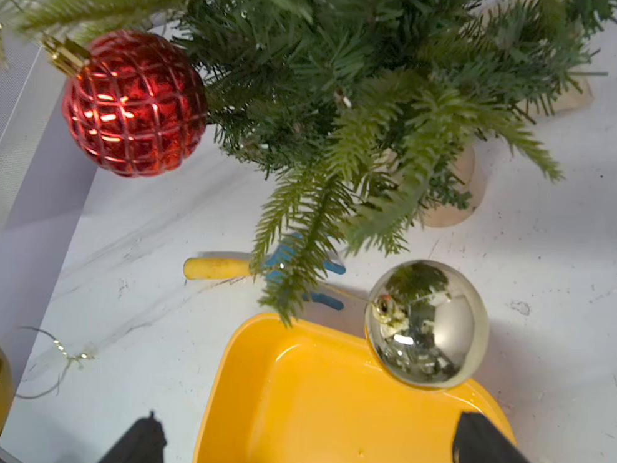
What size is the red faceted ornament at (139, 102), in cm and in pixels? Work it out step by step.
True size ≈ 5.5 cm
Edges: (100, 167), (174, 45)
Size in pixels = √((174 - 100)² + (167 - 45)²) = 143 px
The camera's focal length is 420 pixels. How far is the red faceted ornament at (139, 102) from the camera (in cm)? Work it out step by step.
Depth = focal length · true size / size in pixels = 420 · 5.5 / 143 = 16.2 cm
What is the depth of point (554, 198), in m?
0.35
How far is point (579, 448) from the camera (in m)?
0.29
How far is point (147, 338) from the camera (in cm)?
54.4
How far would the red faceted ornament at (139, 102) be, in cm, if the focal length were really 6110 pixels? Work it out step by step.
Depth = focal length · true size / size in pixels = 6110 · 5.5 / 143 = 235.0 cm
